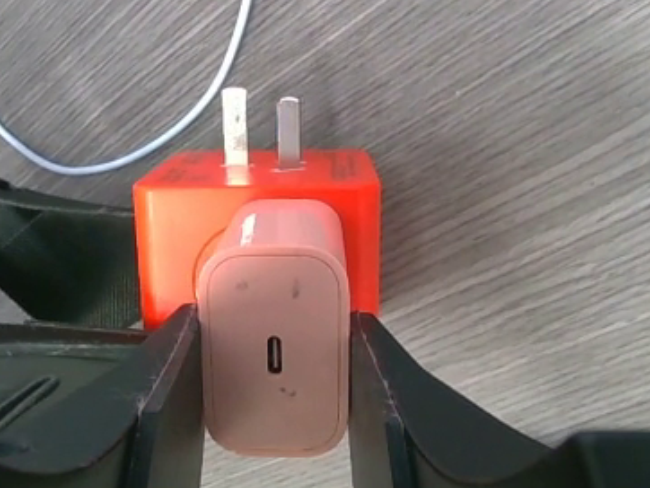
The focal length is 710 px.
The range from the camera to point (449, 33) is 21.3 cm.
In this image, point (343, 165) is behind point (245, 411) by roughly 5.1 cm.
Out of point (580, 397) and point (167, 246), the one further from the camera is point (580, 397).
Point (609, 87) lies at roughly 19.7 cm from the camera.
